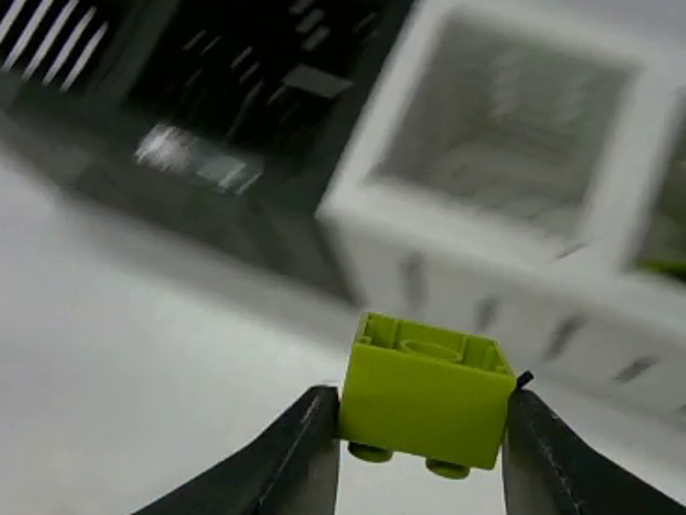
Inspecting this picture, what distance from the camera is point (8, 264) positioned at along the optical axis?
0.413 metres

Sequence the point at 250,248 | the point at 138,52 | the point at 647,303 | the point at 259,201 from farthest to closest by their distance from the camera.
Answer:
the point at 250,248 > the point at 138,52 > the point at 259,201 > the point at 647,303

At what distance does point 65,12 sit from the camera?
36.9 cm

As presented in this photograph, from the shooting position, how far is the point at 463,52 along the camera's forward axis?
0.296 m

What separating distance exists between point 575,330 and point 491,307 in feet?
0.110

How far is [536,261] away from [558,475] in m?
0.153

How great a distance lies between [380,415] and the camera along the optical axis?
136mm

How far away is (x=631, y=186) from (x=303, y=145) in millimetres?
187

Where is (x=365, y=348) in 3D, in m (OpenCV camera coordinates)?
(0.004, 0.017, 0.135)

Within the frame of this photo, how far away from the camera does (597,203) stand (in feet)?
0.792

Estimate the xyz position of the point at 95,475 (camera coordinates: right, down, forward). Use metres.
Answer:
(-0.121, 0.108, 0.368)

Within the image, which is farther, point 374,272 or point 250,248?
point 250,248

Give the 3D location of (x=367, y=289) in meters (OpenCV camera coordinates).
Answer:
(0.011, 0.014, 0.329)

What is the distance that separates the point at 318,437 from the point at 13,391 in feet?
1.045

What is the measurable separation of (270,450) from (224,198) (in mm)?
179

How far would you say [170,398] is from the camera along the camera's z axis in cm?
37.5

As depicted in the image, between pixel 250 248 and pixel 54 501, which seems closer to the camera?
pixel 250 248

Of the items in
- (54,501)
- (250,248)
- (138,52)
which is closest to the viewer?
(138,52)

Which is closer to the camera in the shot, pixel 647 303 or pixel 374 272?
pixel 647 303

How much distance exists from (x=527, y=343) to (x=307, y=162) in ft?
0.389

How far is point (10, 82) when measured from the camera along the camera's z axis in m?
0.291

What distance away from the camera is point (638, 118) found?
25.0 centimetres

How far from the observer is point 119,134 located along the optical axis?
27.8 cm
